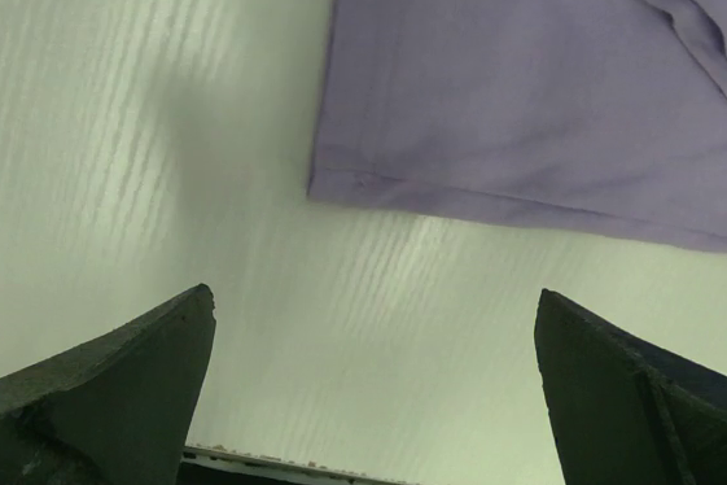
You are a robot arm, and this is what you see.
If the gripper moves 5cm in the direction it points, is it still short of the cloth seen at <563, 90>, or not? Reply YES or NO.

YES.

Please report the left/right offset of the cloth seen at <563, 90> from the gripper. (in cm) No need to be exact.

6 to the right

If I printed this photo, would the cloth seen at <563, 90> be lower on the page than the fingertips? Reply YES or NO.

NO.

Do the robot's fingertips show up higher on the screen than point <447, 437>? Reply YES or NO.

YES.

